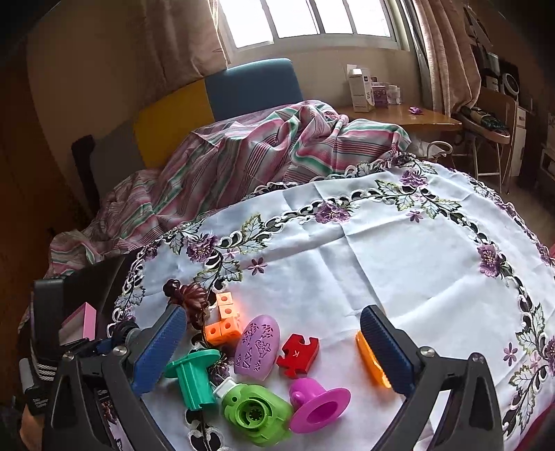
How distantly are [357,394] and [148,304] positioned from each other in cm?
32.3

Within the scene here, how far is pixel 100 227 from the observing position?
2.194 ft

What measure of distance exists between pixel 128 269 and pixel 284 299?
348mm

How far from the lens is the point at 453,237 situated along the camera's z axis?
23.9 centimetres

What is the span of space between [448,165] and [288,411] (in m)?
1.119

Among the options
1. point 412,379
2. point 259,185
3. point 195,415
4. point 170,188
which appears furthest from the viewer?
point 170,188

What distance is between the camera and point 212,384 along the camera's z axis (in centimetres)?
17.8

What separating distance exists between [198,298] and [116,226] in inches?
22.71

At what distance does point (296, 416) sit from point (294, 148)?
473 millimetres

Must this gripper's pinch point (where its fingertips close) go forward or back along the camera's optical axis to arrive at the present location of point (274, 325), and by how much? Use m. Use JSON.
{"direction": "forward", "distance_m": 0.087}

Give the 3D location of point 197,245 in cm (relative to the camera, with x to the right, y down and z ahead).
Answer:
(-14.0, 0.5, 37.8)

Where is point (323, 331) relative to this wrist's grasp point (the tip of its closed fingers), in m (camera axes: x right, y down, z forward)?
(0.054, 0.060, 0.084)

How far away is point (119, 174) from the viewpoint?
0.810 m

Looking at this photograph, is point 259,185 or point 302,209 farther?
point 259,185

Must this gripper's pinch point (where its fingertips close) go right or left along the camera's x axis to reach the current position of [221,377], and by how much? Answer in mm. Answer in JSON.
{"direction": "left", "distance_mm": 57}

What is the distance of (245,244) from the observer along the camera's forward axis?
13.74 inches

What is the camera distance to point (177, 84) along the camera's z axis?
71.1 cm

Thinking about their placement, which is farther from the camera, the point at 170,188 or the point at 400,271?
the point at 170,188

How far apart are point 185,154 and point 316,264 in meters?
0.595

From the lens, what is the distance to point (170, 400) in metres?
0.177

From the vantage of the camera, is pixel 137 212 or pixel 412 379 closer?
pixel 412 379

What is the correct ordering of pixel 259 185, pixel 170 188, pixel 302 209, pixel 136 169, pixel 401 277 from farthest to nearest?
pixel 136 169, pixel 170 188, pixel 259 185, pixel 302 209, pixel 401 277

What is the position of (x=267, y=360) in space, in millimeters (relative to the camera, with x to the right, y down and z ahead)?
(-5, 116, 186)

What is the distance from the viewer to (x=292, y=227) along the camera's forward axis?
346mm

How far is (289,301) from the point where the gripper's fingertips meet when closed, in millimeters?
130

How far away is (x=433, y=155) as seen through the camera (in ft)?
2.129

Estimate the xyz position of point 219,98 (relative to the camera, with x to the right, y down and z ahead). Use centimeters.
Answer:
(-21.6, -58.8, 70.8)
